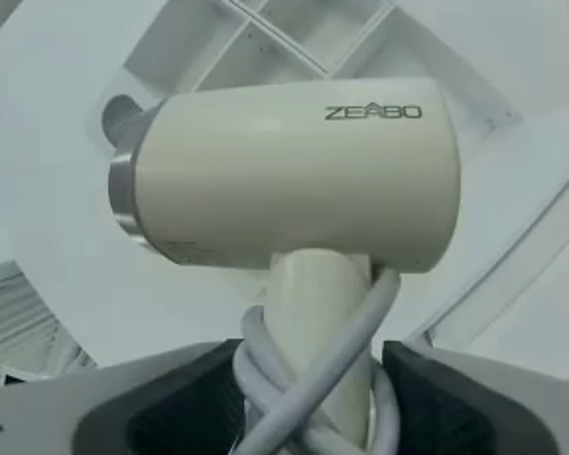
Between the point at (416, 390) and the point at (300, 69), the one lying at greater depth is the point at (300, 69).
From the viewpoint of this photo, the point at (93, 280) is 133.1 cm away.
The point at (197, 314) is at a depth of 122.6 cm.
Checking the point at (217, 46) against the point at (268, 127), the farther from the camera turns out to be the point at (217, 46).
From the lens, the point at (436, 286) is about 54.0 cm away.
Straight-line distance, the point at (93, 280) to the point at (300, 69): 132.2 cm.
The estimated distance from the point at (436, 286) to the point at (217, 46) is 105.1 cm.
